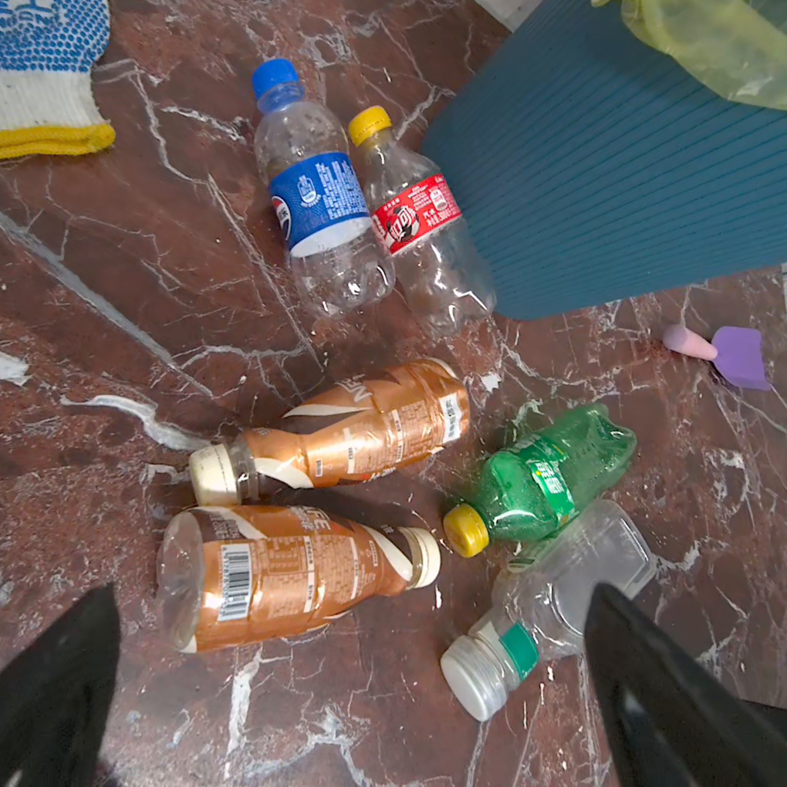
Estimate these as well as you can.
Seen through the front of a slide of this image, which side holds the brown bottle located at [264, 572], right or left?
left
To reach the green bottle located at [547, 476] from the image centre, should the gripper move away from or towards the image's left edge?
away from
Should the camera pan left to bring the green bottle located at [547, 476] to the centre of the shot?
no
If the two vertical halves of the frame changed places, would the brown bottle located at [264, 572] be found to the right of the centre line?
yes
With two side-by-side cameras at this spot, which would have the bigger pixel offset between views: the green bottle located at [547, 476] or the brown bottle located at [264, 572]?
the brown bottle
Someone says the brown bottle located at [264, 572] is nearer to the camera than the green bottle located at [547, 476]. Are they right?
yes
